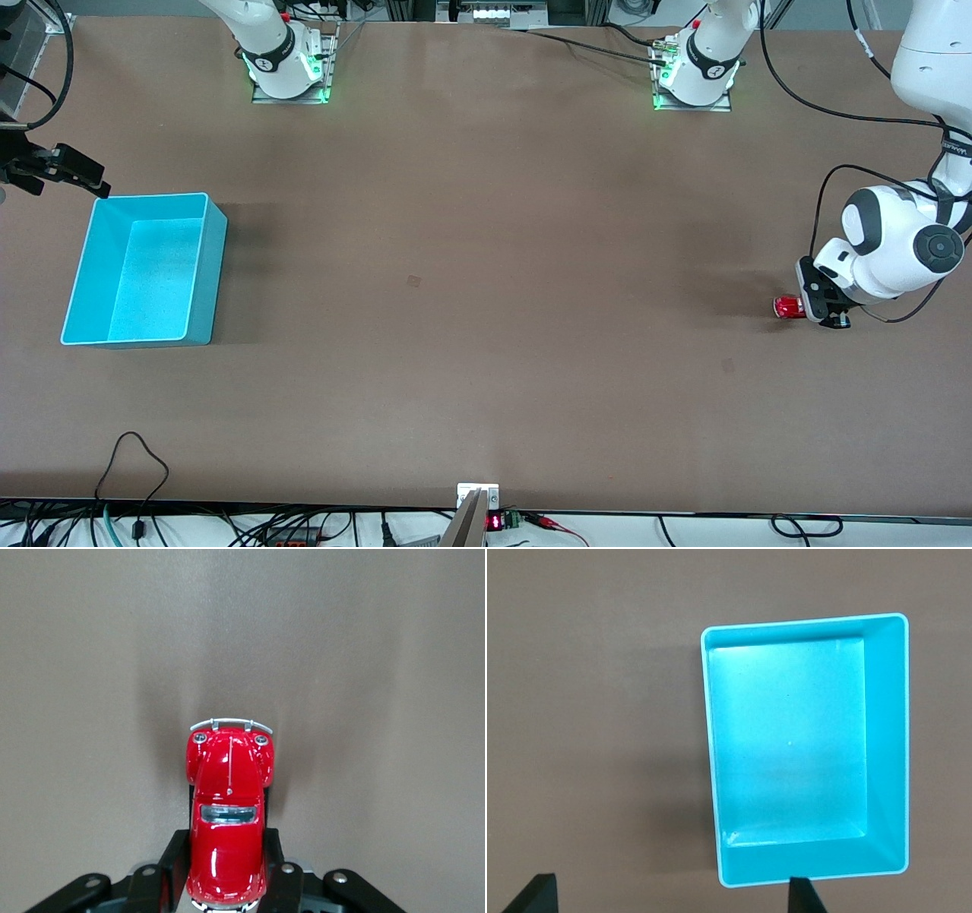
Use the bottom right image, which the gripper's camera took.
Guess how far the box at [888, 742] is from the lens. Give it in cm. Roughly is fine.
Close to 52 centimeters.
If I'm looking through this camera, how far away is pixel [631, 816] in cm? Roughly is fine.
It's roughly 57 centimeters from the lens.
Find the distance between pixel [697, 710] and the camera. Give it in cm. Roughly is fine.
Close to 56 centimeters.
